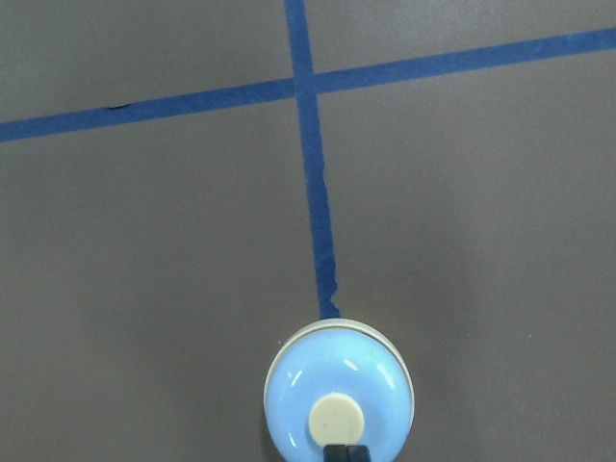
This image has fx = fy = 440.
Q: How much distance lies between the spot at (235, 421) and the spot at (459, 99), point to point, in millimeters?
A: approx 178 millimeters
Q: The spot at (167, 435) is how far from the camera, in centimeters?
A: I'd say 20.4 centimeters.
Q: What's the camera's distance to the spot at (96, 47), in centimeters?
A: The camera is 21.8 centimeters from the spot at (96, 47).
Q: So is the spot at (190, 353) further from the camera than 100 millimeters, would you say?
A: Yep
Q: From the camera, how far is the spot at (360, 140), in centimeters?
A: It's 20.4 centimeters away.
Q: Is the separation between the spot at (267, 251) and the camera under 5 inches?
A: Nope
